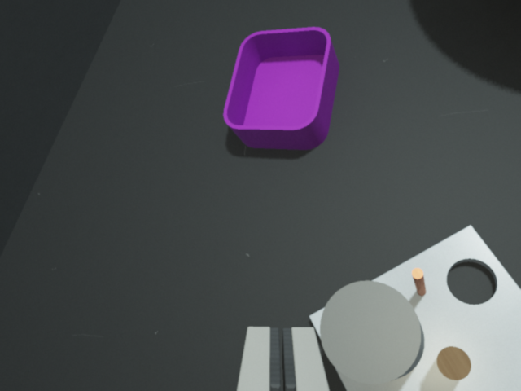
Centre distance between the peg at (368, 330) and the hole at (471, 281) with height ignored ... 6.4cm
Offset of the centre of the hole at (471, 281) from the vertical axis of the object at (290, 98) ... 20.0cm
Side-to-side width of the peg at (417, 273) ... 0.6cm
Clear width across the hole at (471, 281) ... 2.8cm
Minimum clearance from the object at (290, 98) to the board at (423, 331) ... 11.4cm
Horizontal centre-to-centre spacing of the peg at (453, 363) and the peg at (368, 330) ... 4.1cm
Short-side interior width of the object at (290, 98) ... 7.2cm
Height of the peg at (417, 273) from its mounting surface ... 6.4cm
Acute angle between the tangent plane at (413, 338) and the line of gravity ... 90 degrees
